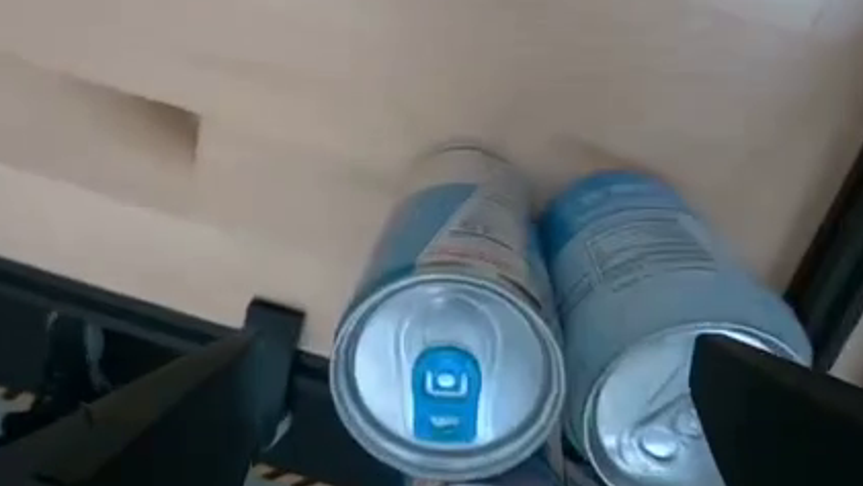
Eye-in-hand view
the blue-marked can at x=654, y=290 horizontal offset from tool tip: Right by 5 cm
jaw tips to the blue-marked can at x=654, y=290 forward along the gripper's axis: 5 cm
